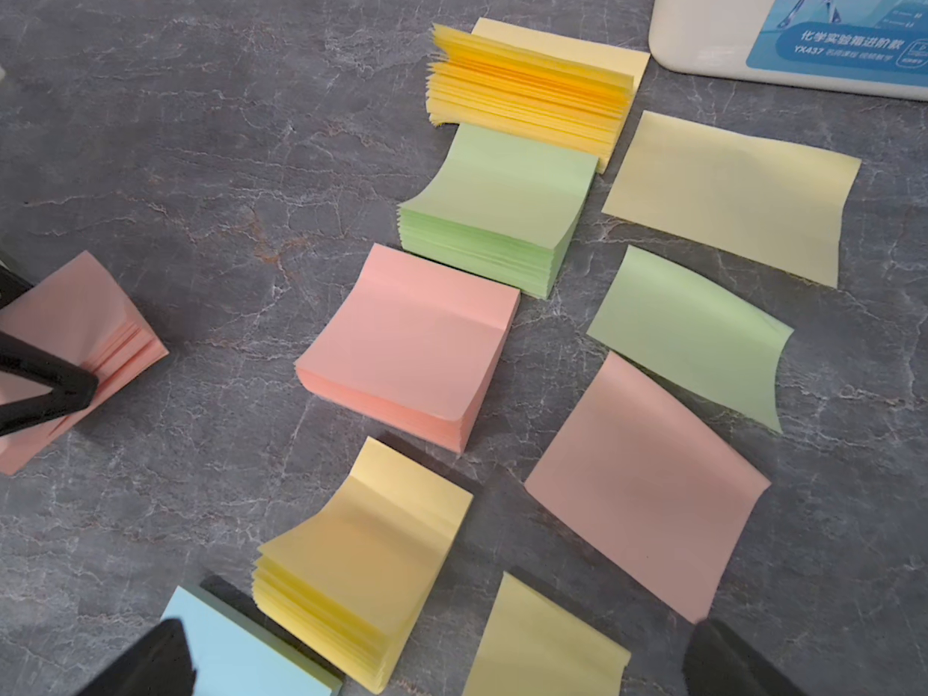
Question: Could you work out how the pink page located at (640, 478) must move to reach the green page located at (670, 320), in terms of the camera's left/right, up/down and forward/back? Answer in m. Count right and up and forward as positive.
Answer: +0.022, +0.062, +0.022

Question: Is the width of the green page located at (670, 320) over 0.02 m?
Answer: Yep

